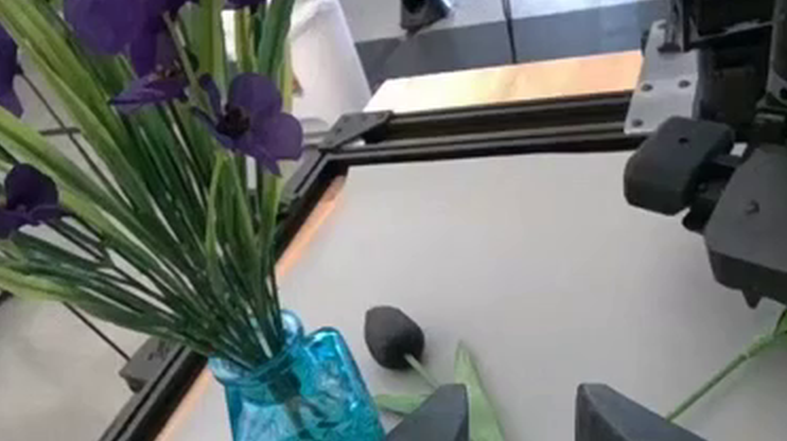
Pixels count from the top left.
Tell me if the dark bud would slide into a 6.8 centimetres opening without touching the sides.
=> yes
